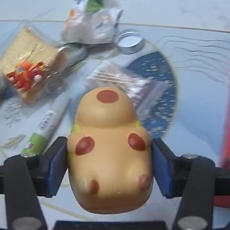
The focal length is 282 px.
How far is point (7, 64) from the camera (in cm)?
38.9
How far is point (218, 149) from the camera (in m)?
0.270
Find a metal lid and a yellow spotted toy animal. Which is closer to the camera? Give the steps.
Metal lid: at (130, 41), depth ≈ 38.9 cm
Yellow spotted toy animal: at (111, 152), depth ≈ 12.0 cm
Depths: 12.0 < 38.9
Closer to the camera: yellow spotted toy animal
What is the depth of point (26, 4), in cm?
54.9
